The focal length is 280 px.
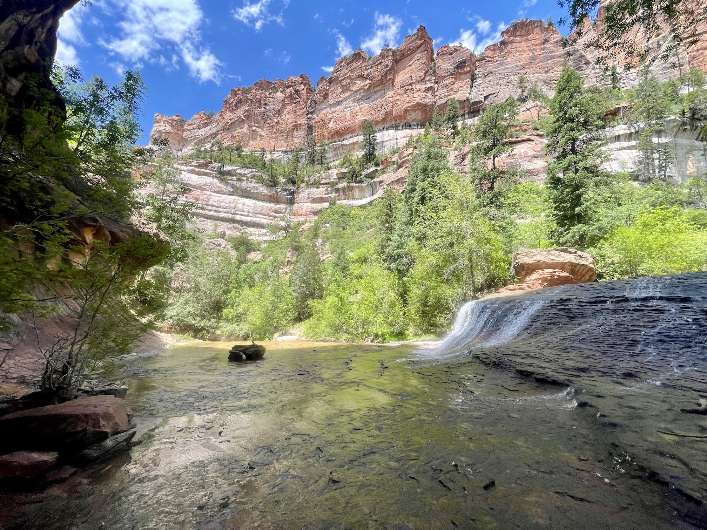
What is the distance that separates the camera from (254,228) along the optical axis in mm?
67062

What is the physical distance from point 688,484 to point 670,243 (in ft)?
61.6

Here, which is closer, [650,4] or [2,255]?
[2,255]

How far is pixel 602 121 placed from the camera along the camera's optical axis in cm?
2014

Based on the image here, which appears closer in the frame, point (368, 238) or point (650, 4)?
point (650, 4)

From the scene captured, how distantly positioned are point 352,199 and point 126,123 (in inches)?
2037

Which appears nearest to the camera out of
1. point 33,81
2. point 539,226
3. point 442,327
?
point 33,81

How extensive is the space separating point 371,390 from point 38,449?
18.9ft

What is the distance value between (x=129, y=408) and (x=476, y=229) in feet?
54.6

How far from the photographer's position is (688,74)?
4678cm

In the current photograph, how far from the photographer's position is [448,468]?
3.36 metres

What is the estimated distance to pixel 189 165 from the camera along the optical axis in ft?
230

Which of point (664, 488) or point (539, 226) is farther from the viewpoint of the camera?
point (539, 226)

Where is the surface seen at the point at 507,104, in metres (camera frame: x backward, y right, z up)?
(-32.44, 18.15, 18.89)

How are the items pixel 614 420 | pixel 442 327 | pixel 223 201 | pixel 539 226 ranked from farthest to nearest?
1. pixel 223 201
2. pixel 539 226
3. pixel 442 327
4. pixel 614 420

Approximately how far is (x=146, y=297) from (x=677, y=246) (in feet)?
75.9

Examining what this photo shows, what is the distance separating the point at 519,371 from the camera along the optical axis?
252 inches

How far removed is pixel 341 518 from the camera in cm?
271

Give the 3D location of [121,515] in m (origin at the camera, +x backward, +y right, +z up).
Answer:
(-2.79, -2.34, -2.53)

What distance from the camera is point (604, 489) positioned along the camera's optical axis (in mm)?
2658

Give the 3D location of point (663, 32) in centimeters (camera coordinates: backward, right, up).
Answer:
(-576, 646, 486)

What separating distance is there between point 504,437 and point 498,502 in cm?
139

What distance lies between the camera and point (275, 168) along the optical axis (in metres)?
77.0
